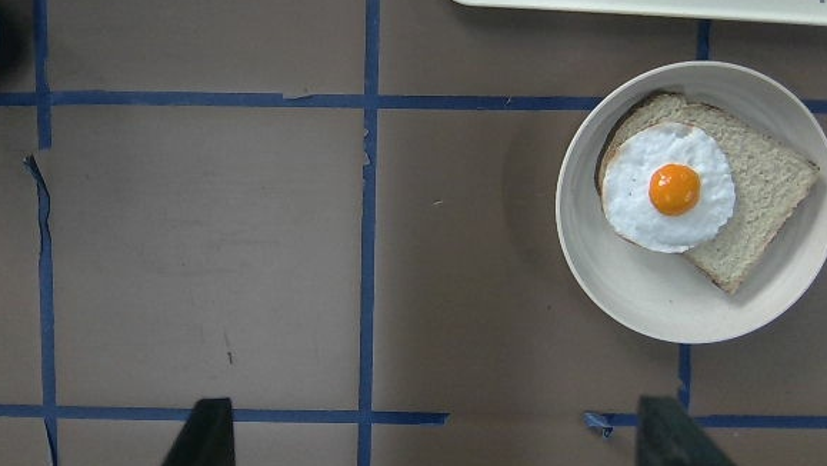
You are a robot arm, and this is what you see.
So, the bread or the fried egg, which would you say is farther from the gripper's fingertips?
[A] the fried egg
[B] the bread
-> [B] the bread
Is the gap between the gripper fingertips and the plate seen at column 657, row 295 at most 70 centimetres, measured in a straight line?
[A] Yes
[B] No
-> [A] Yes
